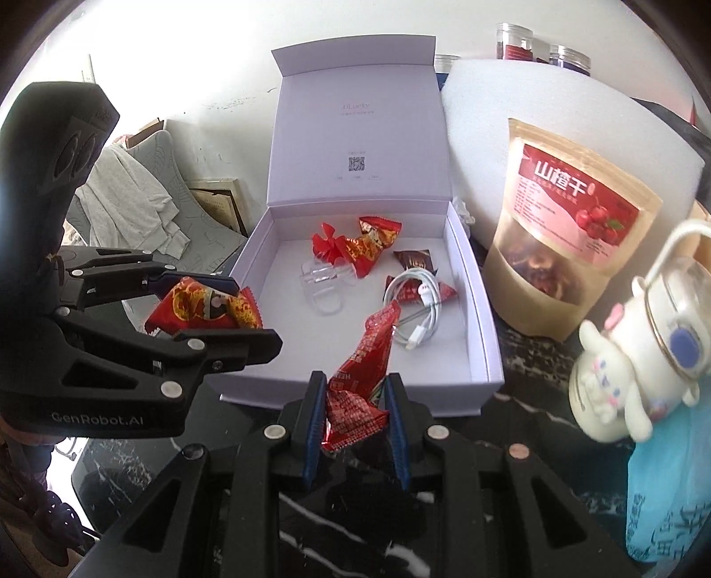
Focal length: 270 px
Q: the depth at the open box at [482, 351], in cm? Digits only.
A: 19.0
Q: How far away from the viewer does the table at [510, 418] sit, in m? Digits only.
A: 0.185
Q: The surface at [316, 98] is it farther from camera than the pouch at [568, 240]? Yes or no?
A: Yes
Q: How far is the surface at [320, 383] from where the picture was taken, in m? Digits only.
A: 0.110
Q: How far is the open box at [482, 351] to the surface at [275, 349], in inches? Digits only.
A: 5.9
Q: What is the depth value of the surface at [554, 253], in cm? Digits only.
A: 17.7
